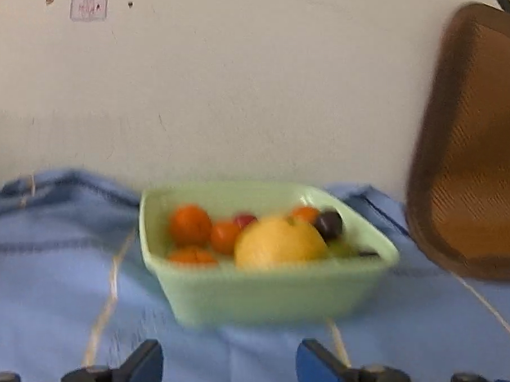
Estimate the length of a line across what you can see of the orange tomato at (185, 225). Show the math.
True span ≈ 3.6 cm
Endpoints: (169, 225), (211, 225)
Apparent span = 211 - 169 = 42 px
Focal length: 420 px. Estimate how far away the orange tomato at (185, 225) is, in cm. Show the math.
Distance from the camera = focal length * true span / apparent span = 420 * 3.6 / 42 = 36.0 cm
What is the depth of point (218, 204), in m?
0.388
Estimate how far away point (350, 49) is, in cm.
36.5
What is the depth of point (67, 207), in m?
0.372
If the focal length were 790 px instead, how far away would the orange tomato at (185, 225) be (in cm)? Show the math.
Distance from the camera = focal length * true span / apparent span = 790 * 3.6 / 42 = 67.7 cm
